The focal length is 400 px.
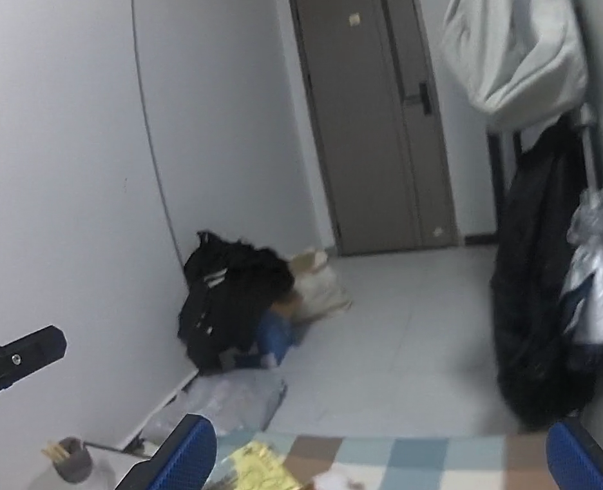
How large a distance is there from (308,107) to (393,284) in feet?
4.308

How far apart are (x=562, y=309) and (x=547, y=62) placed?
11.76 inches

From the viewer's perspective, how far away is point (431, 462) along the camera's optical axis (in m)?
0.353

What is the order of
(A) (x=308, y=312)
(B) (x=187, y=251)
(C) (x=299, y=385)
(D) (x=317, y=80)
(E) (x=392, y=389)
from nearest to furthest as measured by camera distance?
(E) (x=392, y=389), (C) (x=299, y=385), (B) (x=187, y=251), (A) (x=308, y=312), (D) (x=317, y=80)

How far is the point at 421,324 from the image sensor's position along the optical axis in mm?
1546

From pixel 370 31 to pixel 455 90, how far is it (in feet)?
2.193

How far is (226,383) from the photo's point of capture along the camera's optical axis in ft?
4.000

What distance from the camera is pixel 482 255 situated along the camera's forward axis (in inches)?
85.04

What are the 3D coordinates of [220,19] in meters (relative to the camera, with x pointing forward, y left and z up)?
(1.830, 0.480, 1.185)

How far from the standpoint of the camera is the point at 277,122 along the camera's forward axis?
233.4 cm

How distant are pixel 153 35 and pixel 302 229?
150.4 centimetres

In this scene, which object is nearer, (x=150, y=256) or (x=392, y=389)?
(x=392, y=389)

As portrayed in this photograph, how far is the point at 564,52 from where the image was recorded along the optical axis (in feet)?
1.116

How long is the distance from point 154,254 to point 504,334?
3.927 ft

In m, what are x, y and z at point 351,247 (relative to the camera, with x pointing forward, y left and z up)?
(2.746, -0.345, -0.016)

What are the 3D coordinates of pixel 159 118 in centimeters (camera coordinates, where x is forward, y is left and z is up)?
(144.7, 57.2, 50.1)

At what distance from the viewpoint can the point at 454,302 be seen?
5.464 feet

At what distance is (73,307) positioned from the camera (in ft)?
3.390

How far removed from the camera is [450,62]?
465 millimetres

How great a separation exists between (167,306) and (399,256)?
158.2cm

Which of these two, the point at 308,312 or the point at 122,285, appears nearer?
the point at 122,285

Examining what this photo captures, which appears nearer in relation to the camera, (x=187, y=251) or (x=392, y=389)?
(x=392, y=389)

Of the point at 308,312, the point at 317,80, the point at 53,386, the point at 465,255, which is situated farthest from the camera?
the point at 317,80
